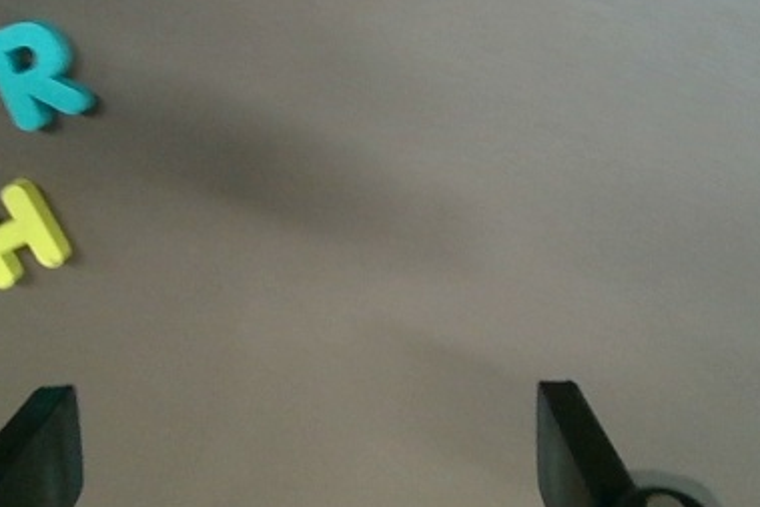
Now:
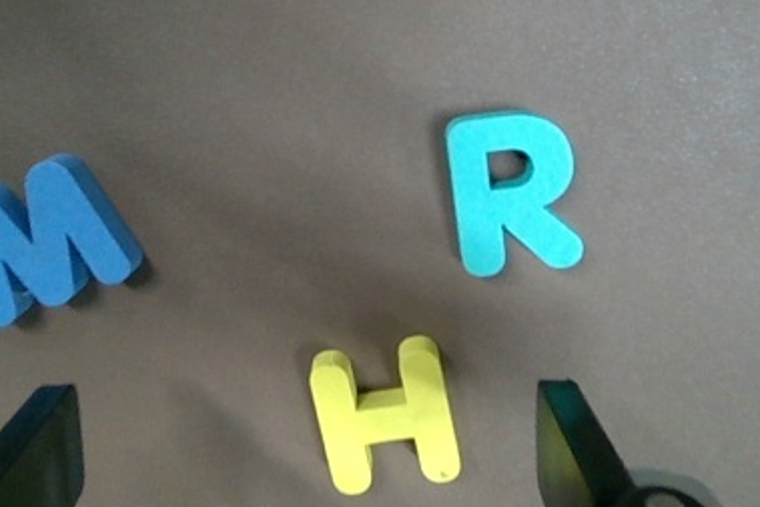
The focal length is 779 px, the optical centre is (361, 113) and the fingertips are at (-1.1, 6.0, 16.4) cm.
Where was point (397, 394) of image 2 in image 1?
[11, 217]
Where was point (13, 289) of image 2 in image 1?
out of view
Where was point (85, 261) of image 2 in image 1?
out of view
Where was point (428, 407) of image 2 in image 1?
[28, 221]
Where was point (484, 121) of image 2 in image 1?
out of view
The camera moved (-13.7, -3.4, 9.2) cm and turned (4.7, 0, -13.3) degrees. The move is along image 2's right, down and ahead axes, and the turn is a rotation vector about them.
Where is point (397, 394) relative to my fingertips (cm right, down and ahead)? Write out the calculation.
Match in image 1: (11, 217)
Lens distortion: small
Corrected for the turn = (11, 217) rotated by (-4.7, 0, 13.3) degrees = (-15, 198)
Disparity in x = -15 - 397 = -412 px
Pixels from centre = -15 - 361 = -376 px
Depth = (focal length * move right - pixels from centre * move ahead) / disparity = (779 * (-13.7) - (-376) * 9.2) / (-412) = (-10672.3 - (-3459.2)) / (-412) = -7213.1 / (-412) = 17.5 cm
Right of the camera = (x - centre x) * depth / focal length = (397 - 361) * 17.5 / 779 = 0.8 cm
Down from the camera = (y - centre y) * depth / focal length = (394 - 113) * 17.5 / 779 = 6.3 cm
From the fingertips = (right, down, depth) - fingertips = (0.8, 6.3, 17.5) - (-1.1, 6.0, 16.4) = (1.9, 0.3, 1.1) cm
If I closed now, would that point be between the fingertips? maybe
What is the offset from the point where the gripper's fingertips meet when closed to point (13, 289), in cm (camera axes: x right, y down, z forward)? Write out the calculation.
Match in image 1: out of view, so can't triangulate
Estimated depth: about 17.5 cm
Right of the camera = (x - centre x) * depth / focal length = (13 - 361) * 17.5 / 779 = -7.8 cm
Down from the camera = (y - centre y) * depth / focal length = (289 - 113) * 17.5 / 779 = 4.0 cm
From the fingertips = (right, down, depth) - fingertips = (-7.8, 4.0, 17.5) - (-1.1, 6.0, 16.4) = (-6.7, -2.0, 1.1) cm
If I closed now, would that point be between the fingertips? no
